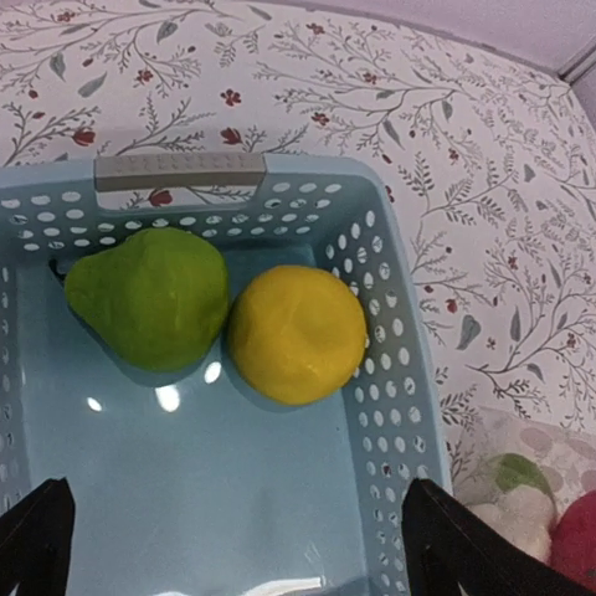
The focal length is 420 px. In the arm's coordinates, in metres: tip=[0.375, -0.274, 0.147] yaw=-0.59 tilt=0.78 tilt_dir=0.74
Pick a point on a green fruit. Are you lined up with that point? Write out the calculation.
Green fruit: at (154, 294)
Where the gripper would land, going straight down: (180, 459)
Error right in the picture ~ -0.020 m
Error up in the picture ~ 0.076 m
Picture right, in the arm's axes = (cos(yaw), sin(yaw)) = (cos(-0.59), sin(-0.59)) = (0.831, -0.556)
Picture up, in the arm's axes = (-sin(yaw), cos(yaw)) = (0.556, 0.831)
Move = error right * picture right + error up * picture up = -0.020 * (0.831, -0.556) + 0.076 * (0.556, 0.831) = (0.026, 0.074) m
New position = tip + move = (0.375, -0.274) + (0.026, 0.074) = (0.401, -0.200) m
Distance to move = sqrt(0.026**2 + 0.074**2) = 0.078 m
Lined up (within 0.02 m)? 0.078 >= 0.02, so no
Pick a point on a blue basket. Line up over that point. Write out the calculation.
Blue basket: at (211, 489)
Where the gripper would land, going straight down: (180, 459)
Error right in the picture ~ 0.018 m
Error up in the picture ~ -0.017 m
Picture right, in the arm's axes = (cos(yaw), sin(yaw)) = (cos(-0.59), sin(-0.59)) = (0.831, -0.556)
Picture up, in the arm's axes = (-sin(yaw), cos(yaw)) = (0.556, 0.831)
Move = error right * picture right + error up * picture up = 0.018 * (0.831, -0.556) + (-0.017) * (0.556, 0.831) = (0.006, -0.024) m
New position = tip + move = (0.375, -0.274) + (0.006, -0.024) = (0.381, -0.298) m
Distance to move = sqrt(0.006**2 + (-0.024)**2) = 0.025 m
Lined up already (within 0.02 m)? 0.025 >= 0.02, so no
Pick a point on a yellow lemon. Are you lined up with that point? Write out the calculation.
Yellow lemon: at (297, 322)
Where the gripper would land, going straight down: (180, 459)
Error right in the picture ~ 0.049 m
Error up in the picture ~ 0.069 m
Picture right, in the arm's axes = (cos(yaw), sin(yaw)) = (cos(-0.59), sin(-0.59)) = (0.831, -0.556)
Picture up, in the arm's axes = (-sin(yaw), cos(yaw)) = (0.556, 0.831)
Move = error right * picture right + error up * picture up = 0.049 * (0.831, -0.556) + 0.069 * (0.556, 0.831) = (0.079, 0.030) m
New position = tip + move = (0.375, -0.274) + (0.079, 0.030) = (0.454, -0.244) m
Distance to move = sqrt(0.079**2 + 0.030**2) = 0.085 m
Lined up (within 0.02 m)? 0.085 >= 0.02, so no
